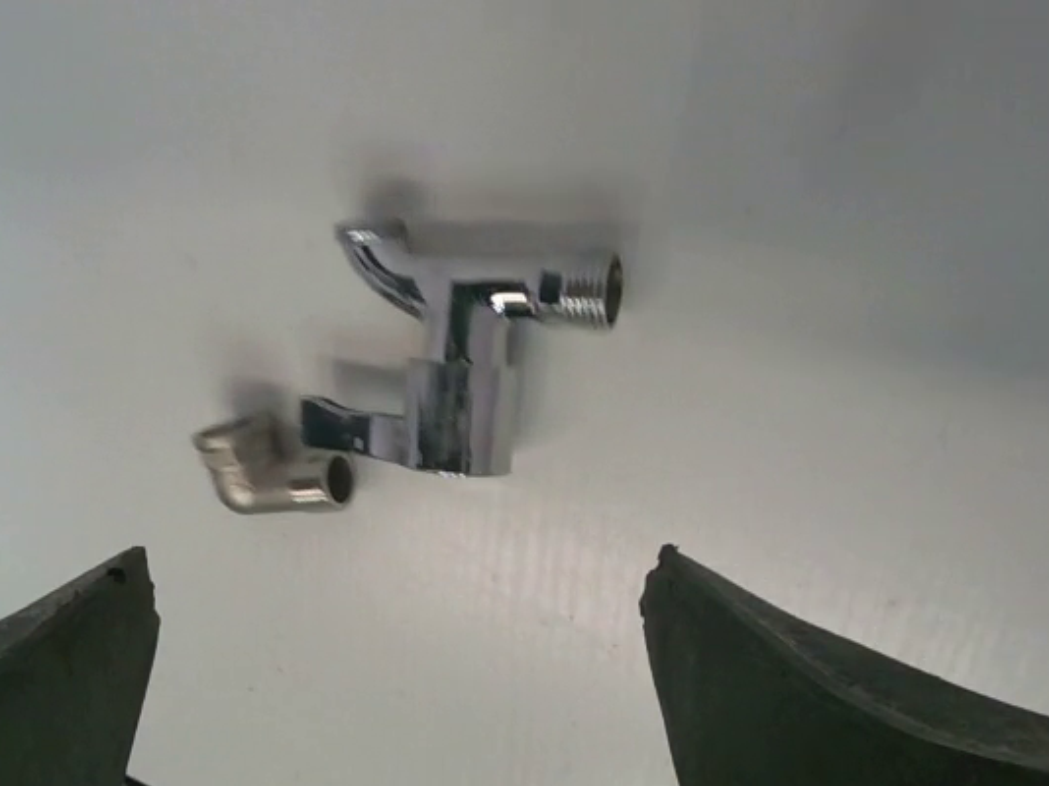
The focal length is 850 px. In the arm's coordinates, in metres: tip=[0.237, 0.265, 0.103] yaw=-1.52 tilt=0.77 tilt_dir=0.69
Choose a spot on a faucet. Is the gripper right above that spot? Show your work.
Faucet: at (462, 293)
Where the gripper would land: (576, 446)
Gap right in the image ≈ -0.028 m
Gap up in the image ≈ 0.040 m
Image right, in the arm's axes = (cos(yaw), sin(yaw)) = (cos(-1.52), sin(-1.52)) = (0.051, -0.999)
Image up, in the arm's axes = (-sin(yaw), cos(yaw)) = (0.999, 0.051)
Move = gap right × image right + gap up × image up = -0.028 × (0.051, -0.999) + 0.040 × (0.999, 0.051) = (0.039, 0.030) m
New position = tip + move = (0.237, 0.265) + (0.039, 0.030) = (0.276, 0.295) m
Distance to move = √(0.039² + 0.030²) = 0.049 m
Lined up (within 0.02 m)? 0.049 ≥ 0.02, so no
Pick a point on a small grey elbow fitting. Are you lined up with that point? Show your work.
Small grey elbow fitting: at (266, 482)
Where the gripper would land: (576, 446)
Gap right in the image ≈ -0.091 m
Gap up in the image ≈ -0.019 m
Image right, in the arm's axes = (cos(yaw), sin(yaw)) = (cos(-1.52), sin(-1.52)) = (0.051, -0.999)
Image up, in the arm's axes = (-sin(yaw), cos(yaw)) = (0.999, 0.051)
Move = gap right × image right + gap up × image up = -0.091 × (0.051, -0.999) + (-0.019) × (0.999, 0.051) = (-0.024, 0.090) m
New position = tip + move = (0.237, 0.265) + (-0.024, 0.090) = (0.213, 0.355) m
Distance to move = √((-0.024)² + 0.090²) = 0.093 m
Lined up (within 0.02 m)? 0.093 ≥ 0.02, so no
